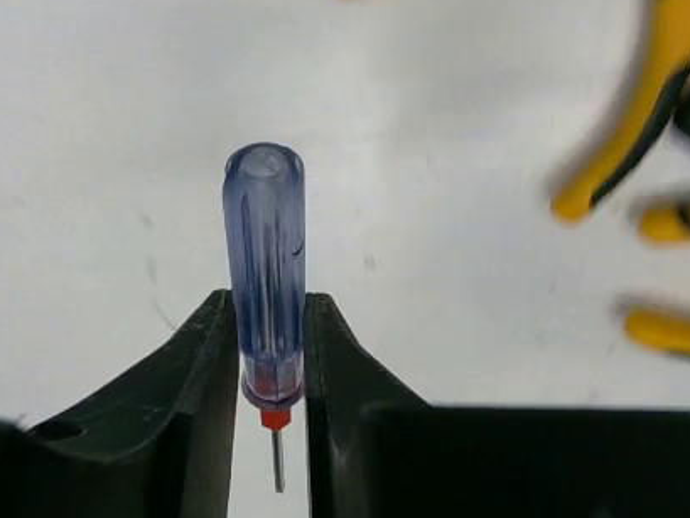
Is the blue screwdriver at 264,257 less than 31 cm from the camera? Yes.
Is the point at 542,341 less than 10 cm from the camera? No.
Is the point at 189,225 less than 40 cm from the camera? Yes.
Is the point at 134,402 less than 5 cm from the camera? No.
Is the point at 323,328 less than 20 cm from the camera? Yes.
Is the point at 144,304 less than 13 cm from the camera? No.
